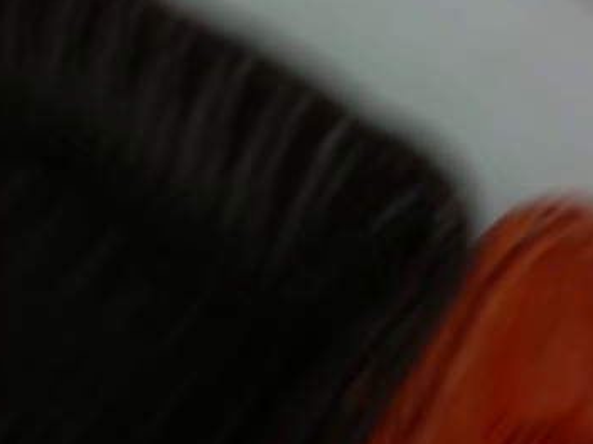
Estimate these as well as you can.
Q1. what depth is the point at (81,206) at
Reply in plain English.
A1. Relative to the camera, the point at (81,206) sits at a depth of 15.3 in.

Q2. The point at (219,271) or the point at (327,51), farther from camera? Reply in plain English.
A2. Of the two, the point at (219,271) and the point at (327,51), the farther is the point at (327,51).

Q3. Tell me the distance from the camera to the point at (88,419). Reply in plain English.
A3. From the look of it, the point at (88,419) is 13.8 in from the camera.

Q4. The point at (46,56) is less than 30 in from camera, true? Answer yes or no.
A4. yes

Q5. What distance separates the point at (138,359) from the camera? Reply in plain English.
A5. The photo places the point at (138,359) at a depth of 14.3 in.

